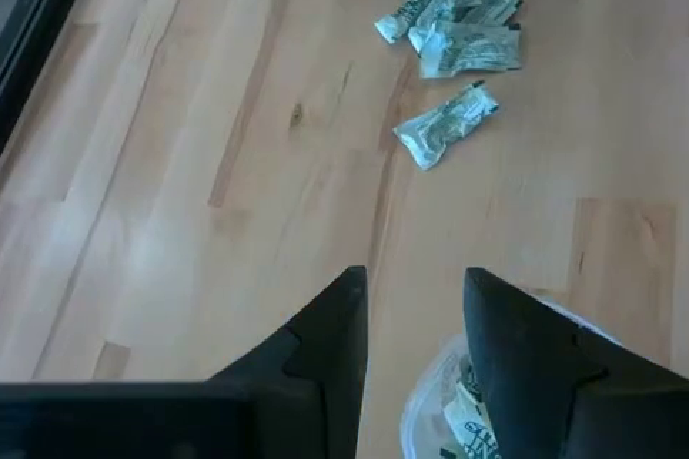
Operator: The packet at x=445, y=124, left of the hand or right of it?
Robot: right
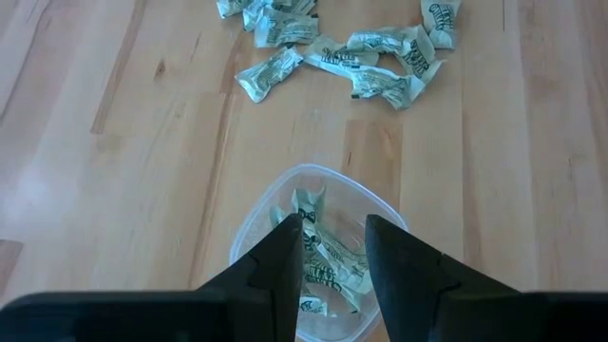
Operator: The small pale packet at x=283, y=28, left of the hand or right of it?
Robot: left
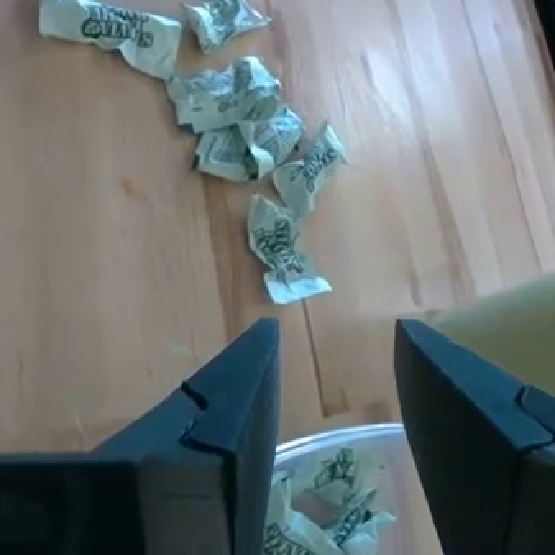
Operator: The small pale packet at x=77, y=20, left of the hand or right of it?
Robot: left
